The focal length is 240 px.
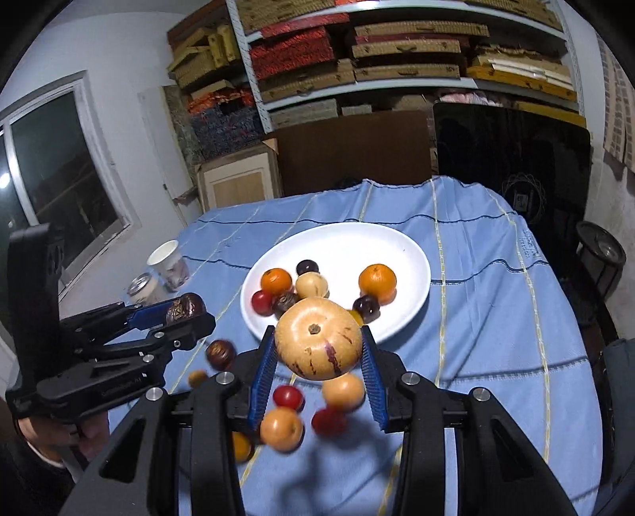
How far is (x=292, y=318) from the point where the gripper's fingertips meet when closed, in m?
0.025

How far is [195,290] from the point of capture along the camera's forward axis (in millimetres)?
428

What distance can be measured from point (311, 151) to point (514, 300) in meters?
1.256

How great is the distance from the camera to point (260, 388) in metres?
0.079

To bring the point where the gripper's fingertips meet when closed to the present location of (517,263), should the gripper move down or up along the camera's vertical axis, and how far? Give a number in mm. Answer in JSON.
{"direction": "up", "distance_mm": 47}

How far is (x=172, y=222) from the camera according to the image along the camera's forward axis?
1.415 meters

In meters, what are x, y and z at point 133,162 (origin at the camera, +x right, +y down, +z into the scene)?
(-1.123, -0.651, 1.054)

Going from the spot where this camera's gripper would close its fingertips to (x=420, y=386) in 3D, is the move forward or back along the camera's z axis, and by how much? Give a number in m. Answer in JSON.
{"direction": "back", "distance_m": 0.057}

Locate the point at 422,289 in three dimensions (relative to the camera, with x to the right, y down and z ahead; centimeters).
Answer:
(12.3, 2.2, 27.2)

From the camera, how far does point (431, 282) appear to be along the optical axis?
31.6 cm

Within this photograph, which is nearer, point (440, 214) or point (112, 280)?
point (440, 214)

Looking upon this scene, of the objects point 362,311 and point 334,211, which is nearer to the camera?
point 362,311

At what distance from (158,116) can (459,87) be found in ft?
5.885

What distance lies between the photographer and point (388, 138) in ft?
3.552

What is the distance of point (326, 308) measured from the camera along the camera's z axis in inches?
4.48

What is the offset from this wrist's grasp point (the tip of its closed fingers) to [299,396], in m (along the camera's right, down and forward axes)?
(-0.020, 0.089, 0.090)

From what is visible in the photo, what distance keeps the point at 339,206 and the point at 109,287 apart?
1.385 meters

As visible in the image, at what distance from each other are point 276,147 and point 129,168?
922 mm

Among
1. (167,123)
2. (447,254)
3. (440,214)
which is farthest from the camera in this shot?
(167,123)

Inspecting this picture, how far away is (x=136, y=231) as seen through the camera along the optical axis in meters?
1.176

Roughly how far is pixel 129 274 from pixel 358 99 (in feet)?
5.461

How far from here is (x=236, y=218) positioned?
2.166 ft

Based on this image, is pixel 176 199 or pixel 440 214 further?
pixel 176 199

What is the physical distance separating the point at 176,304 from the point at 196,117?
1.779m

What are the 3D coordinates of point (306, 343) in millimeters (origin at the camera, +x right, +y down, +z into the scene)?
(-5, 31, 102)

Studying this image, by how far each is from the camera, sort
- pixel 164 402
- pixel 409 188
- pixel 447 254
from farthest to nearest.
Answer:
1. pixel 409 188
2. pixel 447 254
3. pixel 164 402

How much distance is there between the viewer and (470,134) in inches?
33.27
